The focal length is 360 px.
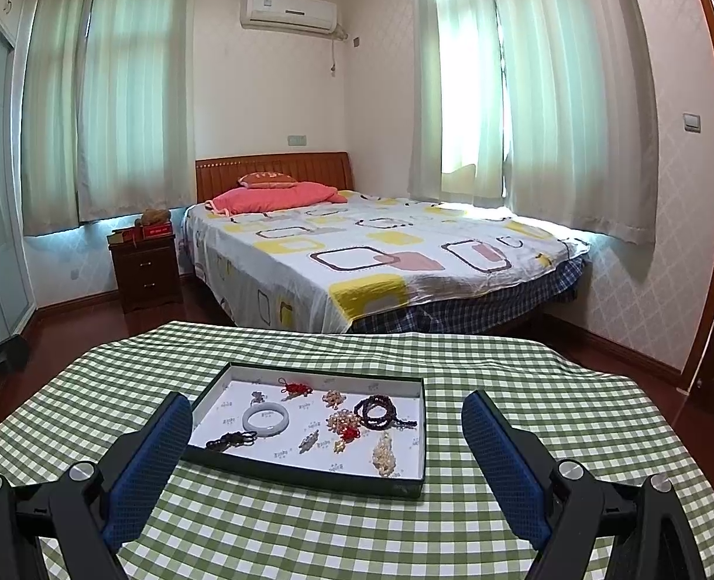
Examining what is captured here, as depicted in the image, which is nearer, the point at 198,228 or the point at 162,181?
the point at 198,228

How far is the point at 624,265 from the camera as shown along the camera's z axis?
55.81 inches

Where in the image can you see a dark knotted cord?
[232,439]

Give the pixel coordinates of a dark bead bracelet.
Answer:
(378, 411)

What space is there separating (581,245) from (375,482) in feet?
5.53

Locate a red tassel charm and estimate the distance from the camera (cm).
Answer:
(291,387), 56.5 cm

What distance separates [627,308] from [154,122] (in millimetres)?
3149

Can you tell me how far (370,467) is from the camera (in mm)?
419

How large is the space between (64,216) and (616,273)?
3.34m

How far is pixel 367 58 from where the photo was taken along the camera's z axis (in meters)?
2.61

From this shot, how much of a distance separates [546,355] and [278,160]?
2.61 m

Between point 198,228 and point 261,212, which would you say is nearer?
point 198,228

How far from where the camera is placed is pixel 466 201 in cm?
206.5

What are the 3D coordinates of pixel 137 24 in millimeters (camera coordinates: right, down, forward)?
(-1546, -1979, 1734)

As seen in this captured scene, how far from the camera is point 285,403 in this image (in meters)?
0.54

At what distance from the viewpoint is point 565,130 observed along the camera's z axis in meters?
1.43

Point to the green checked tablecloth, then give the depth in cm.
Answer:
(328, 565), 28.4 cm

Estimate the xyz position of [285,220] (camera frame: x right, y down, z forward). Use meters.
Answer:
(-0.374, -0.372, 1.871)

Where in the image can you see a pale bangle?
[267, 417]

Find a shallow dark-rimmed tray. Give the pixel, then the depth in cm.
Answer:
[305,477], 37.8 cm

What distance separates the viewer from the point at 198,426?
0.47 m

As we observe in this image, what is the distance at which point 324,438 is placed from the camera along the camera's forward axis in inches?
18.57

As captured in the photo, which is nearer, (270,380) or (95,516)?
(95,516)
